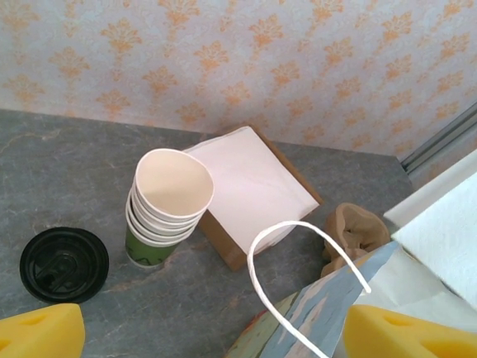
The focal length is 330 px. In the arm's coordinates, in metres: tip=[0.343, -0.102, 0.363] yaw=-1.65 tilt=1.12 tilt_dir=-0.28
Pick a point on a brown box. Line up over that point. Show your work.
Brown box: pixel (226, 247)
Spot straight below the gripper: below the image
Offset right in the image ≈ 0.144 m
Offset up in the image ≈ 0.205 m
Image right, in the arm's axes = (cos(yaw), sin(yaw)) = (cos(-1.65), sin(-1.65)) = (-0.079, -0.997)
Image up, in the arm's axes = (-sin(yaw), cos(yaw)) = (0.997, -0.079)
Move = offset right × image right + offset up × image up = 0.144 × (-0.079, -0.997) + 0.205 × (0.997, -0.079) = (0.193, -0.160) m
New position = tip + move = (0.343, -0.102) + (0.193, -0.160) = (0.536, -0.262) m
Distance to move = √(0.193² + (-0.160)²) = 0.251 m
Lined up before the move (within 0.02 m)? 0.251 ≥ 0.02, so no
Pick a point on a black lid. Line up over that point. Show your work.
Black lid: pixel (65, 260)
Spot straight below the gripper: below the image
Offset right in the image ≈ -0.072 m
Offset up in the image ≈ 0.143 m
Image right, in the arm's axes = (cos(yaw), sin(yaw)) = (cos(-1.65), sin(-1.65)) = (-0.079, -0.997)
Image up, in the arm's axes = (-sin(yaw), cos(yaw)) = (0.997, -0.079)
Move = offset right × image right + offset up × image up = -0.072 × (-0.079, -0.997) + 0.143 × (0.997, -0.079) = (0.148, 0.060) m
New position = tip + move = (0.343, -0.102) + (0.148, 0.060) = (0.491, -0.042) m
Distance to move = √(0.148² + 0.060²) = 0.160 m
Lined up before the move (within 0.02 m)? 0.160 ≥ 0.02, so no
